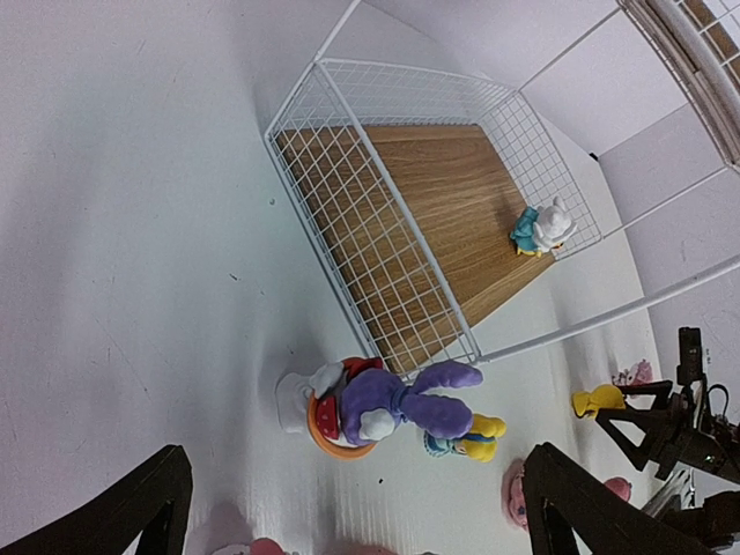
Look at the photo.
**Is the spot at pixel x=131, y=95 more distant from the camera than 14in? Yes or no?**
No.

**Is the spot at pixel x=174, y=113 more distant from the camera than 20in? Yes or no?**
No.

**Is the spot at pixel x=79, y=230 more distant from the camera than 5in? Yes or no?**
Yes.

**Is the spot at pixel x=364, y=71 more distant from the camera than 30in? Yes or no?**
No.

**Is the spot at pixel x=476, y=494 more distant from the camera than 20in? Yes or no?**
No.

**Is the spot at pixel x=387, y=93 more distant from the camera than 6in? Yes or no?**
Yes.

